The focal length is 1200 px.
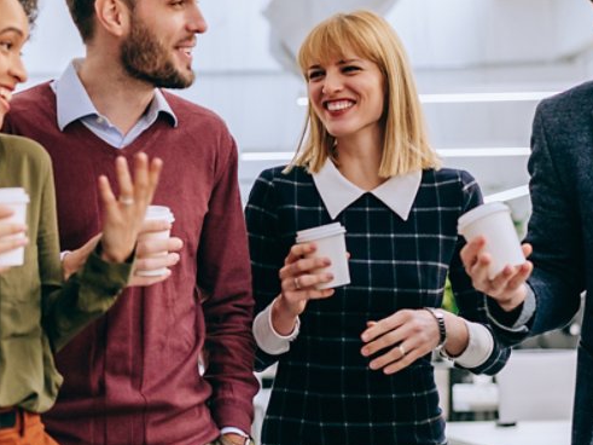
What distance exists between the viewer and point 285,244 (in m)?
2.34

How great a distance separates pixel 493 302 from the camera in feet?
6.92

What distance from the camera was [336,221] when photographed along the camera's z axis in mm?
2283

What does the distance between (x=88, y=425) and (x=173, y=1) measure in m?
0.75

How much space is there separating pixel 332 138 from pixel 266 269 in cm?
29

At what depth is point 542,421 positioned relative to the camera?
19.0ft

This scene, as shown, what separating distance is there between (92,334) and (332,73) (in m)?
0.70

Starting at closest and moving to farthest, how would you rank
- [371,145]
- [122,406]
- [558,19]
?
[122,406]
[371,145]
[558,19]

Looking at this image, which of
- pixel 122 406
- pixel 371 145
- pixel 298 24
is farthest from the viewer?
pixel 298 24

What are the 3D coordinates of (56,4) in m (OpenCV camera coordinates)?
(-1.69, -1.53, 8.43)

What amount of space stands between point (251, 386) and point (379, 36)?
2.30 feet

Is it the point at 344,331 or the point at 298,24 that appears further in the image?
the point at 298,24

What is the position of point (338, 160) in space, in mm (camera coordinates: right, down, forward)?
(83, -122, 2361)

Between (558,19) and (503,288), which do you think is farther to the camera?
(558,19)

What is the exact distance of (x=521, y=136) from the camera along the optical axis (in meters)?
13.0

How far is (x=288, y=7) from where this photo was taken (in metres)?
9.95

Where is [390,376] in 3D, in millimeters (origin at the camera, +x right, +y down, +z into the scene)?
(174, 284, 2201)

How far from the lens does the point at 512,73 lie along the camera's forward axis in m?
13.2

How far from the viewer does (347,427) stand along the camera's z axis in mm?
2176

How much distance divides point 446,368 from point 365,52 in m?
6.04

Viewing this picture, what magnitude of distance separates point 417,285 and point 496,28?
36.1ft

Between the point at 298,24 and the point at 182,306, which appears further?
the point at 298,24

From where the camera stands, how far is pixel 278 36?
1054 cm
